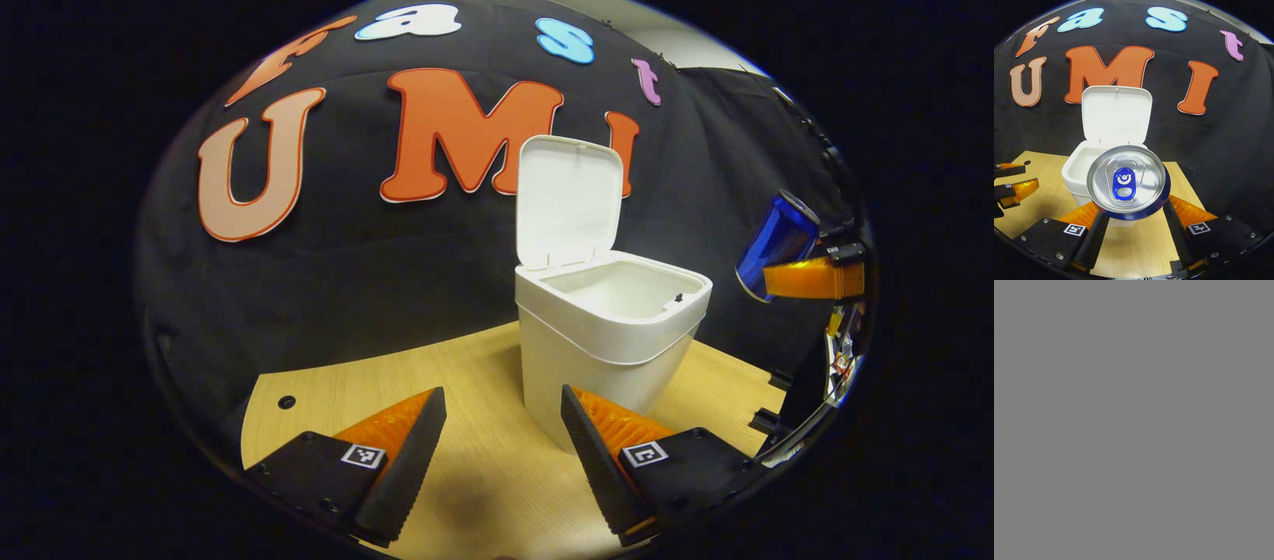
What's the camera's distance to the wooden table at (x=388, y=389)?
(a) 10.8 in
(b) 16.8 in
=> b
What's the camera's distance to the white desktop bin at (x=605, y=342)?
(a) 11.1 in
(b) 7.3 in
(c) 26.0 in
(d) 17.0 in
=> b
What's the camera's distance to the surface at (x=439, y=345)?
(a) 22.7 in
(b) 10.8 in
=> a
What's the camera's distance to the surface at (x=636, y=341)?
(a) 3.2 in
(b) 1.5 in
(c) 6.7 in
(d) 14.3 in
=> c
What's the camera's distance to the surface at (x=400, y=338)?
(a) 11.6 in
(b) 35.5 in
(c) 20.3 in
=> c
